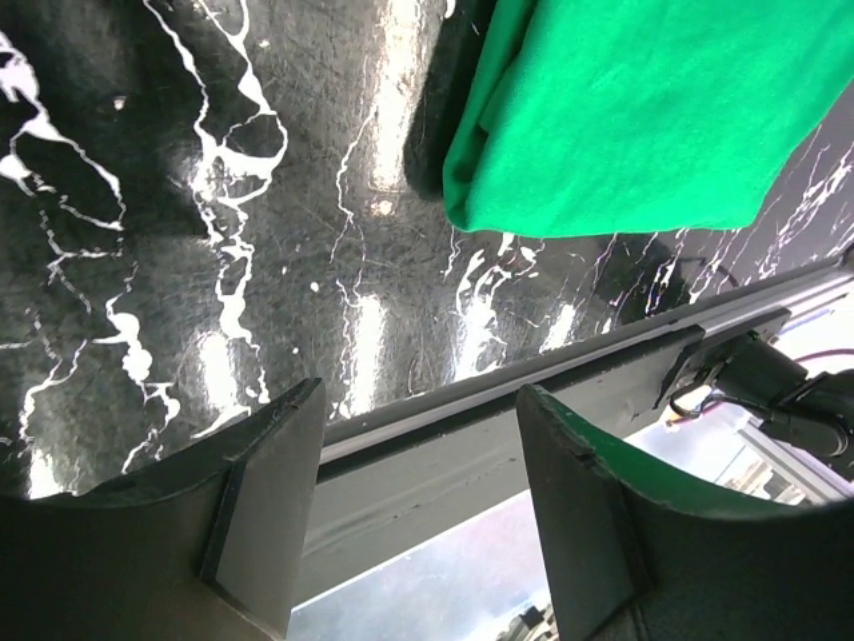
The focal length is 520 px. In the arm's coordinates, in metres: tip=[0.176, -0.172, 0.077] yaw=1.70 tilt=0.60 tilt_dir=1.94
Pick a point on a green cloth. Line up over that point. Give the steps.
Green cloth: pixel (630, 114)
Spot straight below the gripper: (320, 271)
Offset right in the picture ≈ 0.117 m
Offset up in the picture ≈ 0.045 m
Picture right, in the arm's axes = (cos(yaw), sin(yaw)) = (cos(1.70), sin(1.70)) = (-0.129, 0.992)
Picture up, in the arm's axes = (-sin(yaw), cos(yaw)) = (-0.992, -0.129)
Move = offset right * picture right + offset up * picture up = 0.117 * (-0.129, 0.992) + 0.045 * (-0.992, -0.129) = (-0.060, 0.110) m
New position = tip + move = (0.176, -0.172) + (-0.060, 0.110) = (0.116, -0.062) m
Distance to move = sqrt((-0.060)^2 + 0.110^2) = 0.125 m
Lined up before the move (within 0.02 m)? 0.125 >= 0.02, so no
